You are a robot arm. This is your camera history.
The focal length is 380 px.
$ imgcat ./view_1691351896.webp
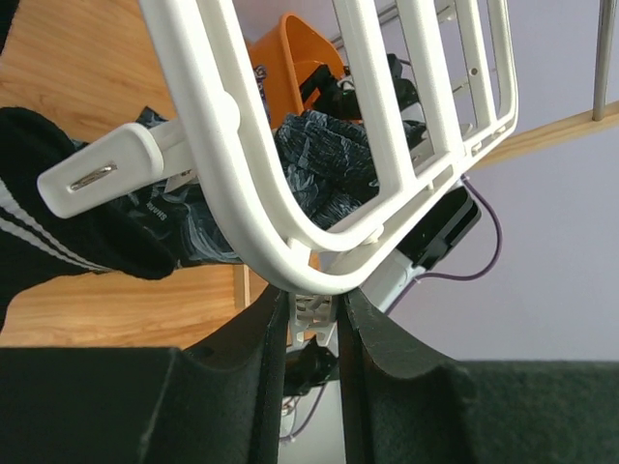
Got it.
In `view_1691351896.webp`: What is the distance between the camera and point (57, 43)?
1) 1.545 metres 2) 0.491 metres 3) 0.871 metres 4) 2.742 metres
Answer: 2
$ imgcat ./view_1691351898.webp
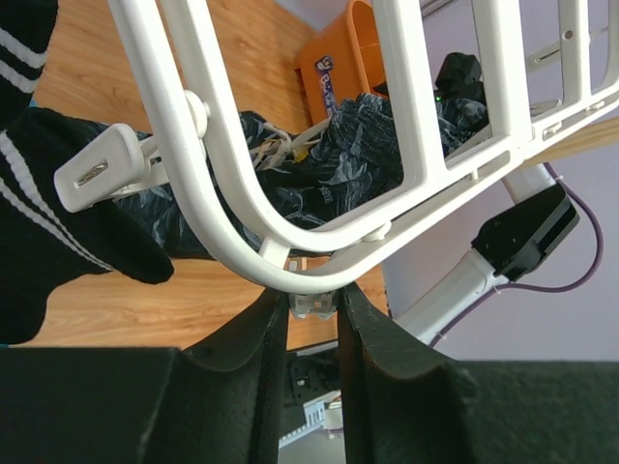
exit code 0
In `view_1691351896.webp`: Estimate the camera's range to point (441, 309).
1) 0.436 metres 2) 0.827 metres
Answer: 2
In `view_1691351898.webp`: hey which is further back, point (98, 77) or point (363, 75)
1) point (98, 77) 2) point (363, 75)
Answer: 2
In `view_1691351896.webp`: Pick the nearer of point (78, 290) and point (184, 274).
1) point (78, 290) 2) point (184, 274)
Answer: 1
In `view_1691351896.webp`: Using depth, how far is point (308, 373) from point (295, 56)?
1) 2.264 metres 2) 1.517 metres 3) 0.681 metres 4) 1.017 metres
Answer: 3
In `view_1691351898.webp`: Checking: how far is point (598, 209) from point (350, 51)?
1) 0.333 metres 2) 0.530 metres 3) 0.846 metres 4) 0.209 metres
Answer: 2
